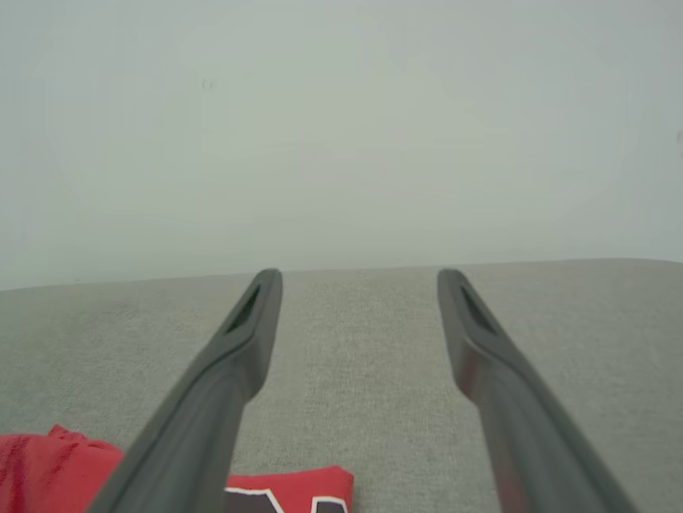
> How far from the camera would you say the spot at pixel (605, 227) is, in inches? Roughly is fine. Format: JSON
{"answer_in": 24}
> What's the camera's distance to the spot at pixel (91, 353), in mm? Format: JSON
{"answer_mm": 391}
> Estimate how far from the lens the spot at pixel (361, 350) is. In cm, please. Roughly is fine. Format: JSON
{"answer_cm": 34}
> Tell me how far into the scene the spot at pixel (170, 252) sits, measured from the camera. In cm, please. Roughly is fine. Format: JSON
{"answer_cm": 75}
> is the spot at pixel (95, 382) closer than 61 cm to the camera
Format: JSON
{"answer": true}
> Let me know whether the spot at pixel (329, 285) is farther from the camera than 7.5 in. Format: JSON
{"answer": true}
